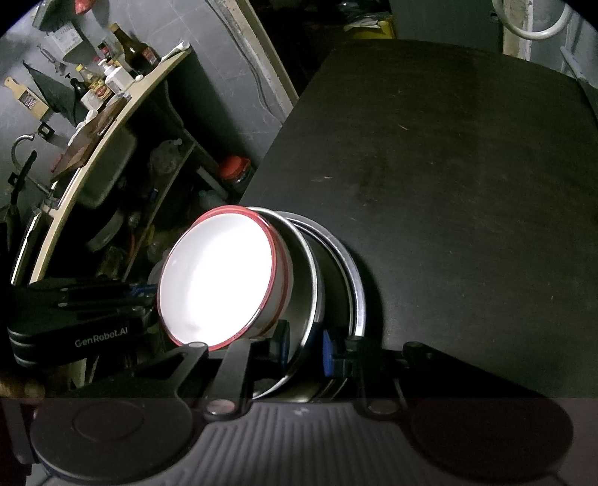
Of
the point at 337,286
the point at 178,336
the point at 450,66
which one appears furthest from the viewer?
the point at 450,66

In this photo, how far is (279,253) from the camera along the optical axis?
5.29 inches

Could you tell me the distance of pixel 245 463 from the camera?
38 mm

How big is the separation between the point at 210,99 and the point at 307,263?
1065 millimetres

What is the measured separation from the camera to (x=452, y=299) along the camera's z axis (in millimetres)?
177

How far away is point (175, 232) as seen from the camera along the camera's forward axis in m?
1.106

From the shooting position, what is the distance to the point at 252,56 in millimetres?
688

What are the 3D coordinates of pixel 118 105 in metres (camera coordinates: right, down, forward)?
(-0.567, -0.467, 0.608)

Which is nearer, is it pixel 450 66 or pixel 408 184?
pixel 408 184

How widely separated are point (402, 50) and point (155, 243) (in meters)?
1.081

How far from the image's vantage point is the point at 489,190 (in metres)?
0.195

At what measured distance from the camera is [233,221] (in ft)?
0.496

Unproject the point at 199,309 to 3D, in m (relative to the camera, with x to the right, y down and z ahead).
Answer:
(-0.056, 0.028, 0.139)

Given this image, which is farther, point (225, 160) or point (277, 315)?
point (225, 160)

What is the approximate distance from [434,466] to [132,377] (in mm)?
75

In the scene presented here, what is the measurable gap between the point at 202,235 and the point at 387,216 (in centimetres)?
14.5

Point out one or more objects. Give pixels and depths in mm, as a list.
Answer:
- white bowl (221, 277): 144 mm
- outer dish (353, 277): 164 mm
- table (449, 187): 209 mm
- steel bowl (307, 269): 145 mm

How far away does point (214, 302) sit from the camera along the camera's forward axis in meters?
0.138
